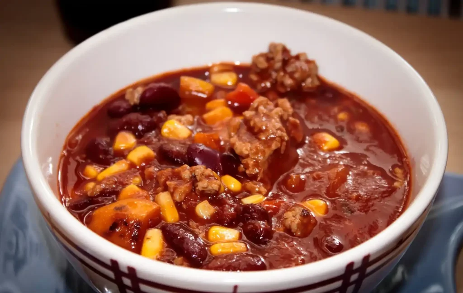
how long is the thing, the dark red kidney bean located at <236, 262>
around 0.6 inches

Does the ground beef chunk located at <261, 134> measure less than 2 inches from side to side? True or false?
True.

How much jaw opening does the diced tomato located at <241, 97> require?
Approximately 0.4 inches.

